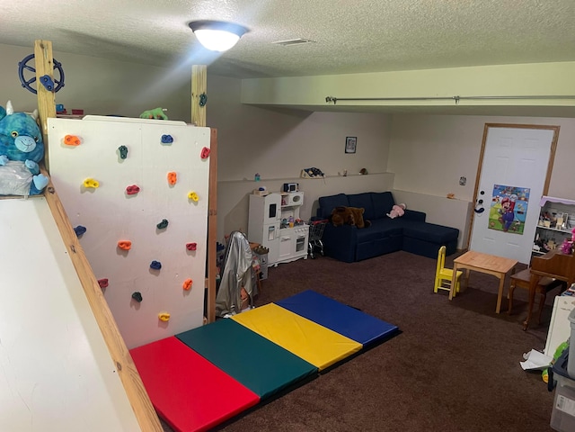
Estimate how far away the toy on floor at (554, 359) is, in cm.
339.3
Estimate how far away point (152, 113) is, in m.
3.391
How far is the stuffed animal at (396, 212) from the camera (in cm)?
752.0
